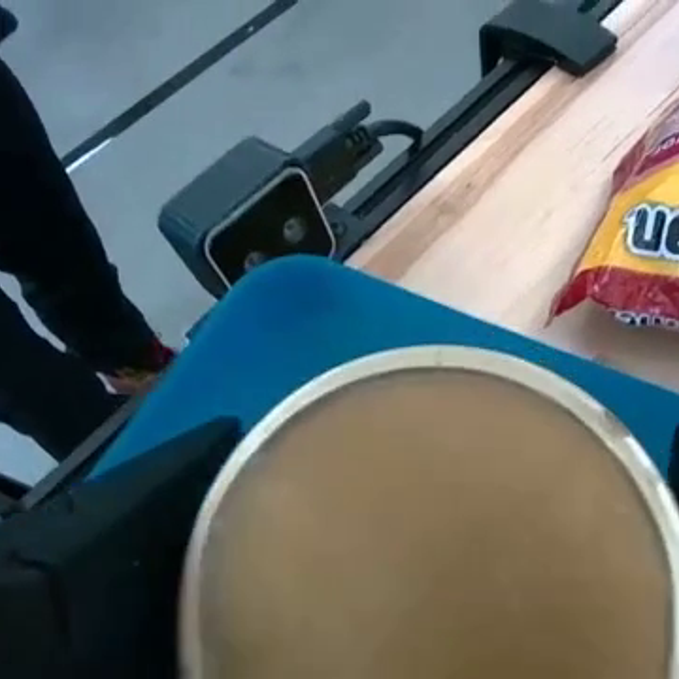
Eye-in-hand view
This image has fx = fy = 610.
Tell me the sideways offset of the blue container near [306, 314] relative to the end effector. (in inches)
left by 1.3

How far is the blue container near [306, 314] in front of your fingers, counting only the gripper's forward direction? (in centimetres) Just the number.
4.6

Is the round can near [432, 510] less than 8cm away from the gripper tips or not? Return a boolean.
True

